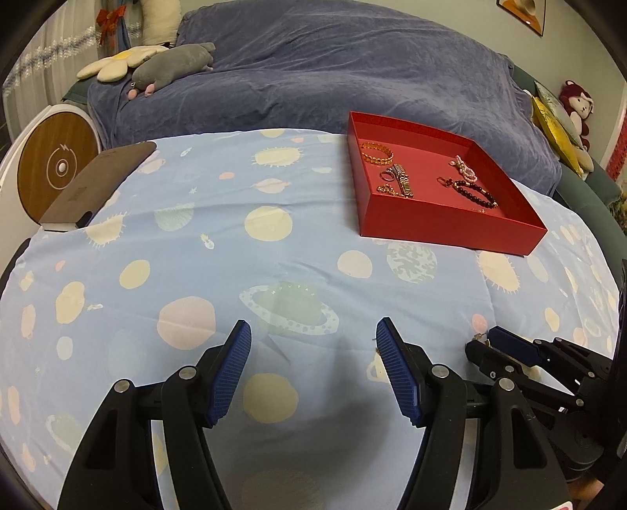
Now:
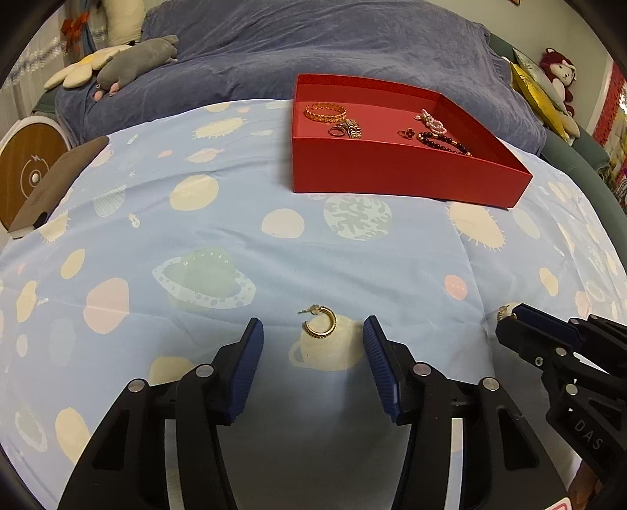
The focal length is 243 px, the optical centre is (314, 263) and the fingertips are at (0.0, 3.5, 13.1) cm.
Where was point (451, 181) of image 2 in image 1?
[482, 234]
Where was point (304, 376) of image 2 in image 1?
[378, 388]
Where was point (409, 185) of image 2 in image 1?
[450, 237]
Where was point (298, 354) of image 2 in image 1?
[373, 371]
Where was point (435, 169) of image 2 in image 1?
[473, 226]
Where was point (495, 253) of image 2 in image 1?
[512, 295]
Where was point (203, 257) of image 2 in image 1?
[290, 288]
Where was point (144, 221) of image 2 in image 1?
[218, 244]
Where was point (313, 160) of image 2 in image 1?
[379, 212]
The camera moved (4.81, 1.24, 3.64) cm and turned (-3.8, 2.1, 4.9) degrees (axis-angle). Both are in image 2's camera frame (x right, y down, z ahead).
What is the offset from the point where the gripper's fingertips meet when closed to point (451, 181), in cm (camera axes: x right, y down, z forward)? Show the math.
Same point in image 1: (482, 234)
Lens distortion: too large to triangulate
Depth by eye ≈ 17.7 cm
Right of the camera ≈ 11.8 cm
Down from the camera ≈ -7.1 cm
From the fingertips = (right, down, depth) - fingertips = (11.8, -7.1, 17.7) - (0.0, 3.5, 13.1) = (11.8, -10.6, 4.6) cm
Would the fingertips close on that exact spot? no
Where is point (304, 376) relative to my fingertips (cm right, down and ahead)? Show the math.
Same point in image 1: (378, 388)
Lens distortion: too large to triangulate
Depth by eye ≈ 11.2 cm
Right of the camera ≈ -0.5 cm
Down from the camera ≈ 5.6 cm
From the fingertips = (right, down, depth) - fingertips = (-0.5, 5.6, 11.2) - (0.0, 3.5, 13.1) = (-0.5, 2.1, -1.9) cm
Would the fingertips close on that exact spot? maybe
